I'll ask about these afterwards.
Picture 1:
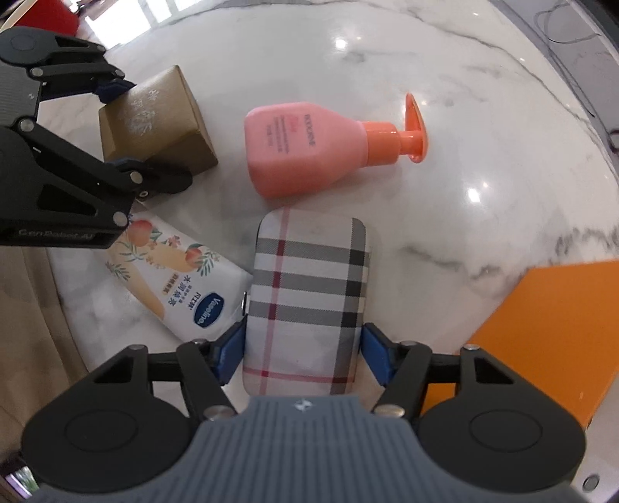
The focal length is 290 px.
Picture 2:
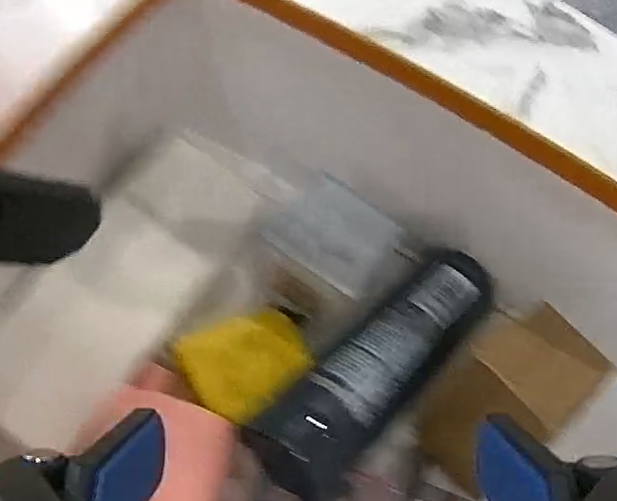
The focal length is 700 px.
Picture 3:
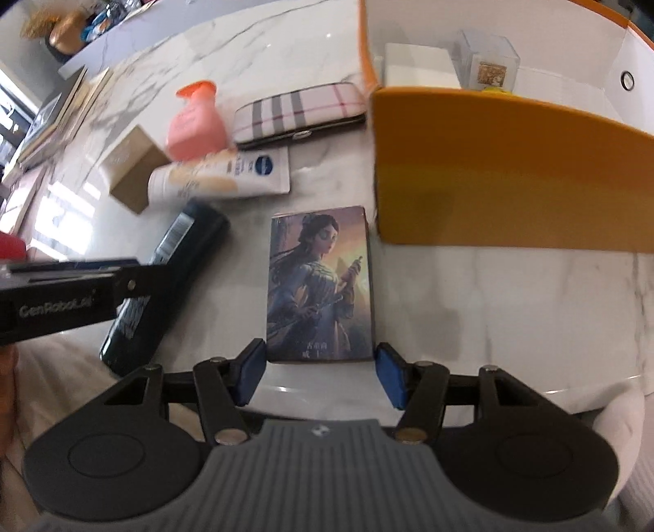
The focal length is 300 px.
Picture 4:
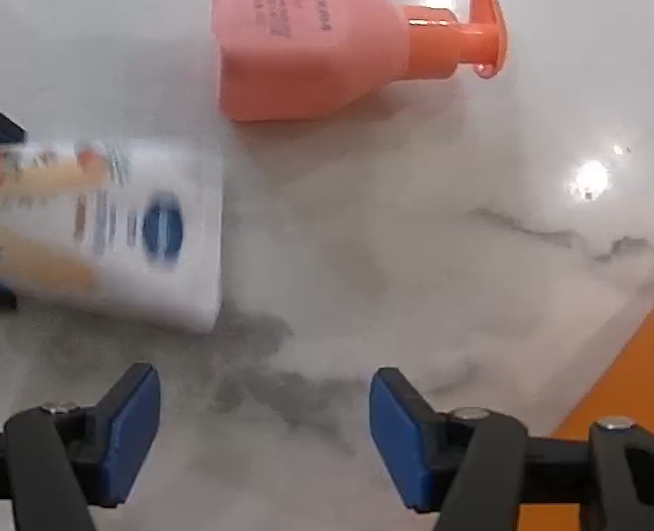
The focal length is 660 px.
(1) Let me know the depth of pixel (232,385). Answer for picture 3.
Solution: 9.2 cm from the camera.
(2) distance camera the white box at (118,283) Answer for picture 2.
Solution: Close to 26.4 cm.
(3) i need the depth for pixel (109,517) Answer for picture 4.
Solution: Somewhere near 18.0 cm.
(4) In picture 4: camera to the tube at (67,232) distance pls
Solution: It's 17.6 cm away.
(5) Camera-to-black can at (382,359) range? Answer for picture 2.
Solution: Around 26.5 cm.
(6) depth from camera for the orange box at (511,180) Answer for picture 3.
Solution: Roughly 10.3 cm from the viewpoint.
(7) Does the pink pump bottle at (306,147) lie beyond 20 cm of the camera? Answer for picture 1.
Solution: no
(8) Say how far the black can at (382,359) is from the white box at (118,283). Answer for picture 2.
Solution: Close to 10.5 cm.
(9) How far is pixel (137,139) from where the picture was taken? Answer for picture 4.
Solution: It's about 20.6 cm away.
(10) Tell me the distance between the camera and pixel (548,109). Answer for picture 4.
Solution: Somewhere near 24.1 cm.
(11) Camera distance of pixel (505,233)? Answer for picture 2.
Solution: Depth: 28.9 cm.
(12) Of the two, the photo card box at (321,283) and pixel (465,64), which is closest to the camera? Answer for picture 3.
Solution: That would be the photo card box at (321,283).
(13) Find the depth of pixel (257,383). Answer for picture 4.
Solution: I'd estimate 19.8 cm.
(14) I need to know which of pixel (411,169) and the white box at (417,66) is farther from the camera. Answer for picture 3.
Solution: the white box at (417,66)
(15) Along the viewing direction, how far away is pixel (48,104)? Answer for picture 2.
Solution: Roughly 23.2 cm.
